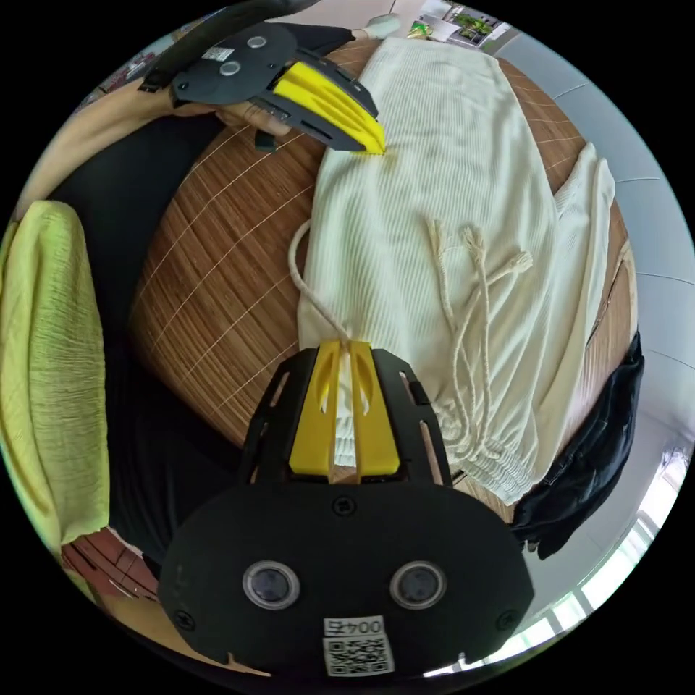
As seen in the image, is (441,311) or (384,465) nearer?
(384,465)

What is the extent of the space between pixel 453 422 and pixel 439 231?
0.632 ft

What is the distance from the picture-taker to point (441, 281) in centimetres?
17.3

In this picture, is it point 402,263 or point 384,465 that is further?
point 402,263

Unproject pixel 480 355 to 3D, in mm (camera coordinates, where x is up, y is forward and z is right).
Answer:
(-2, 179, 131)

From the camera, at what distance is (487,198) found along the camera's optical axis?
151 mm

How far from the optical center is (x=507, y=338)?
0.179 m

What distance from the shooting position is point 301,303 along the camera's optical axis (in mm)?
168

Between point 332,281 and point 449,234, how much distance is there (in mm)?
123

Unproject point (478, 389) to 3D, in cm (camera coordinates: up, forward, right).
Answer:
(-3.8, 18.7, 13.6)

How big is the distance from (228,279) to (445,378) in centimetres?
24.0

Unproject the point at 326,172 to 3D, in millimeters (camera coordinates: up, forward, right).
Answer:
(155, 132, -20)

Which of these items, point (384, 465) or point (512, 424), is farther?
point (512, 424)

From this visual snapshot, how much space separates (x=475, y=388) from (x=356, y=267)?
0.547ft

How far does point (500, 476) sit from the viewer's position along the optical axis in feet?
0.650

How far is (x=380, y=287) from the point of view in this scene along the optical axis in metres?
0.160

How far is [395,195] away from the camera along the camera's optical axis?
0.148 m

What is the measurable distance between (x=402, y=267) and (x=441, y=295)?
4.6 cm

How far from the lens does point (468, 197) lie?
0.152 meters

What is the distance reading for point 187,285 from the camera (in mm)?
172

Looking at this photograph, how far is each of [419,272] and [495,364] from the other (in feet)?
0.411
